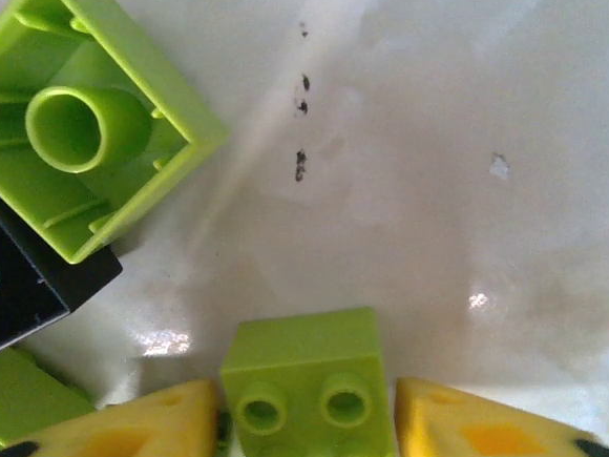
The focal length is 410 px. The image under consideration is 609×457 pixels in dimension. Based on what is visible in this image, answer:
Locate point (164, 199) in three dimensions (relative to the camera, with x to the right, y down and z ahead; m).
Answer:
(-0.031, -0.006, 0.090)

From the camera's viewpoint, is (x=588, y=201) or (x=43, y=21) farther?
(x=588, y=201)

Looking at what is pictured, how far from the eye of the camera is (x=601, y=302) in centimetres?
8.9

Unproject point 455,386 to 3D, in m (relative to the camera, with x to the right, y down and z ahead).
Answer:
(0.036, 0.038, 0.098)

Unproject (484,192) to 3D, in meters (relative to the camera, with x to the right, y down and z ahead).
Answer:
(0.037, -0.007, 0.084)

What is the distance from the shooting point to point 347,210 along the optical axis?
0.088m

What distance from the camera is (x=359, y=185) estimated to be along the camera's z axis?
0.282 feet

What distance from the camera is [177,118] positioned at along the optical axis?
61 millimetres

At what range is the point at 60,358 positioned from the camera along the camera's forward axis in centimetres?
10.5

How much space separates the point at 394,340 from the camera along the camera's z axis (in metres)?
0.096

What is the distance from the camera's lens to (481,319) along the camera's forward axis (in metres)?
0.093

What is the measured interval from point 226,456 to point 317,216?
0.057 meters

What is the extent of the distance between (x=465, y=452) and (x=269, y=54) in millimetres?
76

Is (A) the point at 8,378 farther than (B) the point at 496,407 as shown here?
Yes

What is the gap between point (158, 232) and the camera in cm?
9.2

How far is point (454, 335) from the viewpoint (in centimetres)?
9.4

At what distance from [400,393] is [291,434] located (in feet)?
0.077

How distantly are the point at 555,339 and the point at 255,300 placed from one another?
0.069 meters

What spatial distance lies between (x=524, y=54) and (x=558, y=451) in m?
0.067

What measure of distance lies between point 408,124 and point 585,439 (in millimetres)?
61
